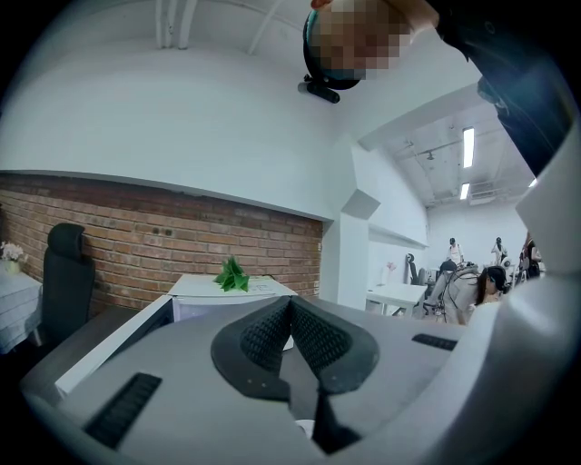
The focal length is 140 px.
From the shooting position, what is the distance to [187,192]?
65.6cm

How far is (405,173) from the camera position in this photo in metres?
2.75

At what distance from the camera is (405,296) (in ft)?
3.52

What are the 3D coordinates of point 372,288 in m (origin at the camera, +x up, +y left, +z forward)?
(-0.703, -1.001, 1.466)

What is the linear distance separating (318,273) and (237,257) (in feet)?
2.18

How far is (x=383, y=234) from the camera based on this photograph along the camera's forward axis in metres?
1.82

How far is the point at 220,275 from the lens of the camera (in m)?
0.49

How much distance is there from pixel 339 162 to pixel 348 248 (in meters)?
0.72

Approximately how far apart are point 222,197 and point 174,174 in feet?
0.90

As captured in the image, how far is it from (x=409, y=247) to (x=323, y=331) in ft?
12.96

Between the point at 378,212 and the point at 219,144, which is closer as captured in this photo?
the point at 219,144

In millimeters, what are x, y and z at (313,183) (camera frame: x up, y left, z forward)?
(361, -169, 986)

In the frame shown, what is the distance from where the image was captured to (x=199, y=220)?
687 millimetres

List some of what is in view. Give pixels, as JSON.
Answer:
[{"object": "brick wall", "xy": [136, 242]}]

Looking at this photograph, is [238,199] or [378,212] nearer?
[238,199]

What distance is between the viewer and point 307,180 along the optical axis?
3.135ft

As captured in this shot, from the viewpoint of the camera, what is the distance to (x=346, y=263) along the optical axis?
1.00 metres

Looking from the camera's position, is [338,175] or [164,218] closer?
[164,218]
